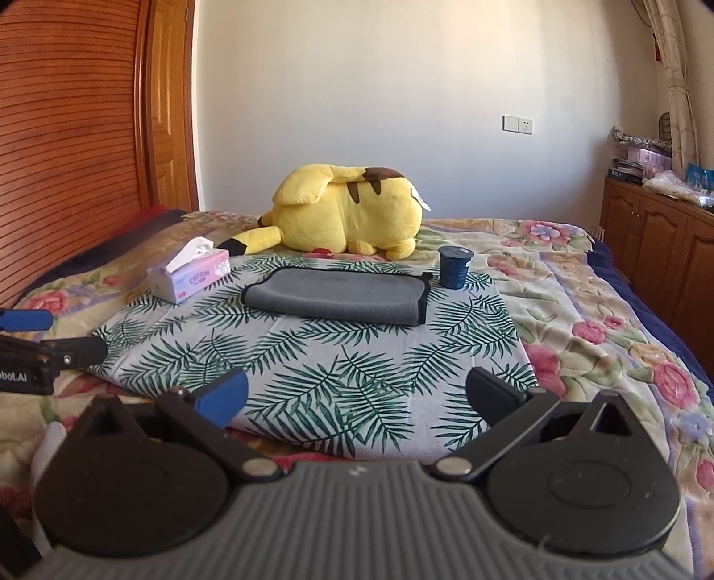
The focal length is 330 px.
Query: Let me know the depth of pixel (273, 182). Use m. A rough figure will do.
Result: Estimated at 1.83 m.
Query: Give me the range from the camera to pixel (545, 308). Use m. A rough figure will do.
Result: It's roughly 0.56 m from the lens.
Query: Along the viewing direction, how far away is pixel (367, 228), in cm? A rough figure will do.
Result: Maybe 78 cm.
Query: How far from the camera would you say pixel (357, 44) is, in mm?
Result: I'd say 1390 mm.
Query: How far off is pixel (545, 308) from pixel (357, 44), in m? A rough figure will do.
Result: I get 1.62 m.
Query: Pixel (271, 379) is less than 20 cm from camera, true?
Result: No.
